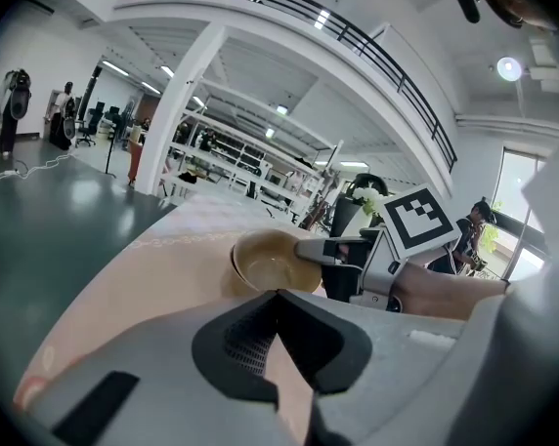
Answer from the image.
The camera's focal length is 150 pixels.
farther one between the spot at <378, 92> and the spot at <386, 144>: the spot at <386, 144>
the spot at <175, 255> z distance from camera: 0.2 metres
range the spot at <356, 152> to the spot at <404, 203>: 4.1 metres
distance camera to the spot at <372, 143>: 2.7 metres
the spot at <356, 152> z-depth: 3.3 metres
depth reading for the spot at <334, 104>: 2.1 metres
